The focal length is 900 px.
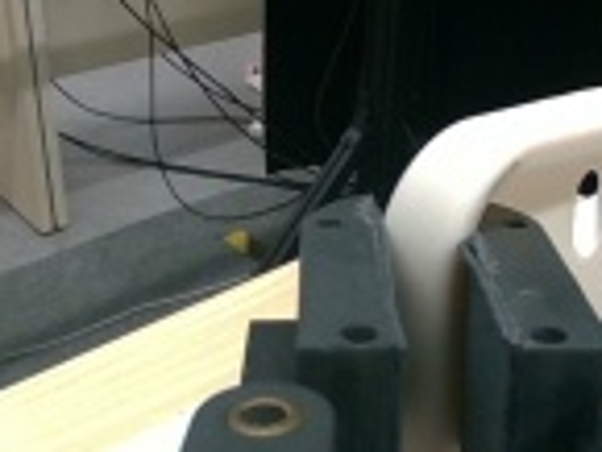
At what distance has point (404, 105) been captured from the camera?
1609 mm

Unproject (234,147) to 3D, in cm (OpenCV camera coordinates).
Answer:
(-16.0, -19.5, 222.8)

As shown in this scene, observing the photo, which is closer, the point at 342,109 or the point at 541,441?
the point at 541,441

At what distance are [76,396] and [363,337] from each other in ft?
1.50

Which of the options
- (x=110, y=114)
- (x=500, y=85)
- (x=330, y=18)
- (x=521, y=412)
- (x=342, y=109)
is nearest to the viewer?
(x=521, y=412)

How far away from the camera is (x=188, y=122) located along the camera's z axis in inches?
91.80

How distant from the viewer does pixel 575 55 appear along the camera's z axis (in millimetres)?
1339

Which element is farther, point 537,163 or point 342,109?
point 342,109

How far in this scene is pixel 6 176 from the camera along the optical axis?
1.96m

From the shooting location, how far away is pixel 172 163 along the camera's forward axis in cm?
214.0

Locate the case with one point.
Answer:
(595, 213)

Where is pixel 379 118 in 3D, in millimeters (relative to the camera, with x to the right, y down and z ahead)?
(145, -195, 1624)

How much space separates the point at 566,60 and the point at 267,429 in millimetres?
1369

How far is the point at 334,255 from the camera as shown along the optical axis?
0.10 metres

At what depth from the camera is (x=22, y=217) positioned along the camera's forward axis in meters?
1.95

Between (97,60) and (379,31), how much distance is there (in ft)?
1.92

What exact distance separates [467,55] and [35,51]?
0.79 m

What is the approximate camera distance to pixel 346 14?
1.59 metres
